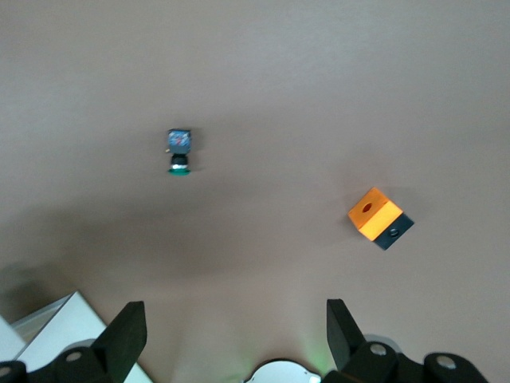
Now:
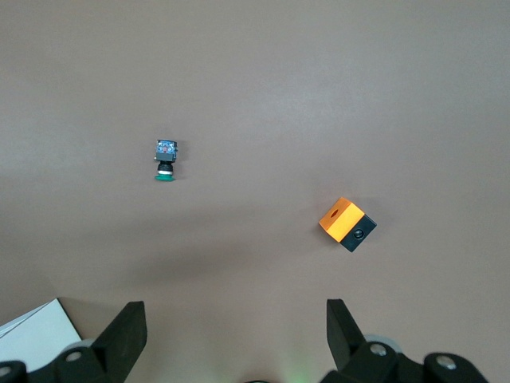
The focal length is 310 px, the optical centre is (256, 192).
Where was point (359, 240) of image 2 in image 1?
[394, 238]
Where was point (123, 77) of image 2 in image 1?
[122, 54]
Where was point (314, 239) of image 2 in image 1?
[341, 230]
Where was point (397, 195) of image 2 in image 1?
[434, 184]
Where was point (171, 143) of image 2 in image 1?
[184, 133]
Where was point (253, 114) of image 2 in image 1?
[278, 96]
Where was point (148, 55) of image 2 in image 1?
[149, 25]
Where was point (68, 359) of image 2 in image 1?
on the gripper
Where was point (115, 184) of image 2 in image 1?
[125, 178]
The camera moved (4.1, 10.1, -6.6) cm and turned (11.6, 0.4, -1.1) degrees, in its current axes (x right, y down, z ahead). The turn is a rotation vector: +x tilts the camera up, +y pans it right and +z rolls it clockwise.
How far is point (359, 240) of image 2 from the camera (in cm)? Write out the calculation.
Match in image 1: (394, 238)
Lens distortion: small
Without the rotation = (394, 238) rotated by (-11.6, -0.4, 1.1) degrees = (397, 308)
Parallax in y = 308 - 240 = 68 px
Pixels from centre = 308 - 192 = 116 px
Depth = (focal length × move down - pixels from centre × move ahead) / parallax = (310 × 10.1 - 116 × (-6.6)) / 68 = (3131 - (-765.6)) / 68 = 3896.6 / 68 = 57.3 cm
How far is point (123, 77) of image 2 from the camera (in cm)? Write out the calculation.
Match in image 1: (122, 54)
Lens distortion: small
Without the rotation = (122, 54) rotated by (-11.6, -0.4, 1.1) degrees = (130, 121)
Parallax in y = 121 - 77 = 44 px
Pixels from centre = 121 - 192 = -71 px
Depth = (focal length × move down - pixels from centre × move ahead) / parallax = (310 × 10.1 - (-71) × (-6.6)) / 44 = (3131 - 468.6) / 44 = 2662.4 / 44 = 60.5 cm
